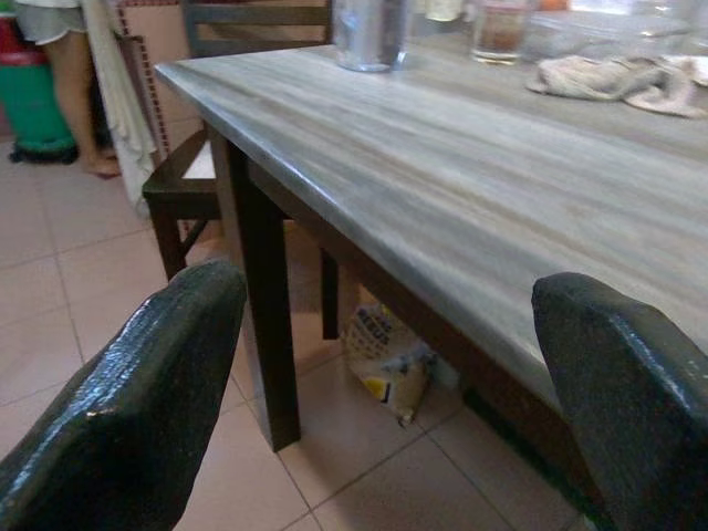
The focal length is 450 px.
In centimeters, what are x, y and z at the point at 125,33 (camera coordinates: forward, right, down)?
(106.2, -54.5, -53.3)

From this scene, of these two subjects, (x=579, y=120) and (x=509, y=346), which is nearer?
(x=509, y=346)

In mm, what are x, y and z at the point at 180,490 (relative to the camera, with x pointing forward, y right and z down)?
(71, -28, 37)

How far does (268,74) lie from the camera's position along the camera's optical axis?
0.467 m

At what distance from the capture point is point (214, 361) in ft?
0.265

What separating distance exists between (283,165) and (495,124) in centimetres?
16.5

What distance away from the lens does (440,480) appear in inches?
33.70

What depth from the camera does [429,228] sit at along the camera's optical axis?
218mm

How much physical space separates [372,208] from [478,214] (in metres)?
0.055

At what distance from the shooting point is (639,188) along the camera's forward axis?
25.9cm

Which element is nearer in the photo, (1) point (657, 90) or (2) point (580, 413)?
(2) point (580, 413)

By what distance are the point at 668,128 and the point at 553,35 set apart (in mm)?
226

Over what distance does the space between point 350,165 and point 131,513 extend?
24.3 centimetres

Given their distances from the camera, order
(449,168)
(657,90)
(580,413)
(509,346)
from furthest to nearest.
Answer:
(657,90) → (449,168) → (509,346) → (580,413)

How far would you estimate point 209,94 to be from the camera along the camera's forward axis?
1.359 feet

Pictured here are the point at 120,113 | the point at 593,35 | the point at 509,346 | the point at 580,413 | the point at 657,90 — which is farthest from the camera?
the point at 120,113

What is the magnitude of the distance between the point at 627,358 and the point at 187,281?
76 millimetres

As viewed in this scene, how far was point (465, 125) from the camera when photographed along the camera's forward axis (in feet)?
1.106

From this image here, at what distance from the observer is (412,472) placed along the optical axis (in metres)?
0.866

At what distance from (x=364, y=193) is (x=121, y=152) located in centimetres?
135.5

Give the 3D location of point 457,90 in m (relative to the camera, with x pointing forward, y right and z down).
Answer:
(0.416, 0.095, -0.156)

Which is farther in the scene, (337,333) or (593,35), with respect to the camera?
(337,333)

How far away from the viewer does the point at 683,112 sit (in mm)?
382
